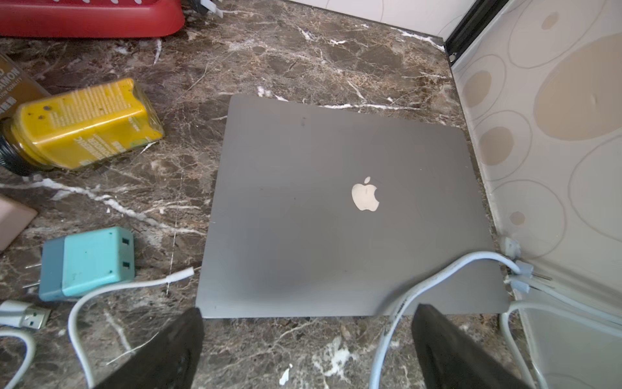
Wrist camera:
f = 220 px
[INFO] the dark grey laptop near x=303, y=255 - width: 217 mm.
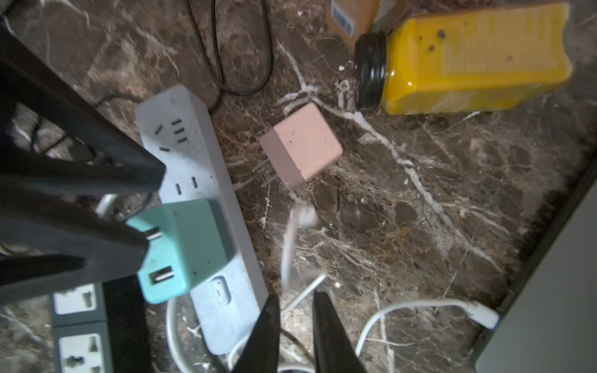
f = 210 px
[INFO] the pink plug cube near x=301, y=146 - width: 45 mm.
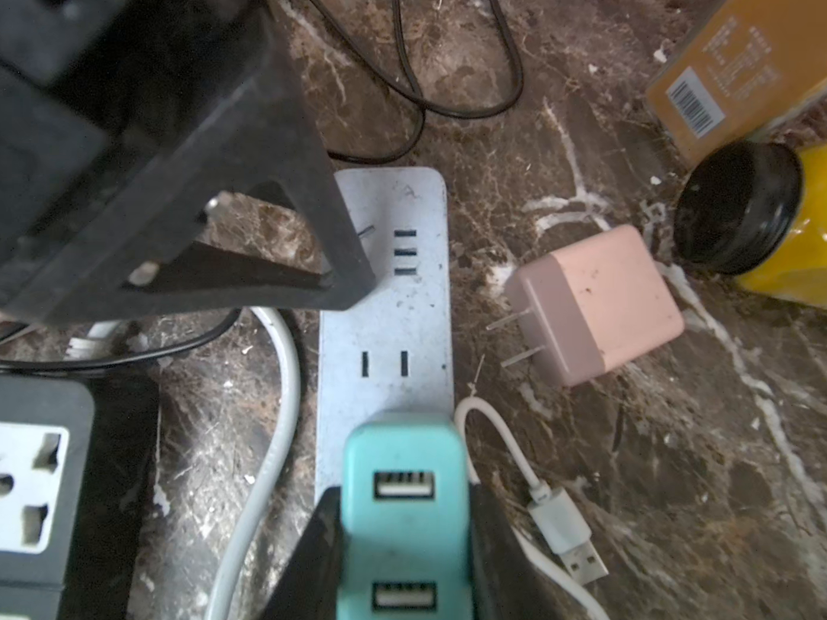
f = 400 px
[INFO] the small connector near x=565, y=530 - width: 15 mm.
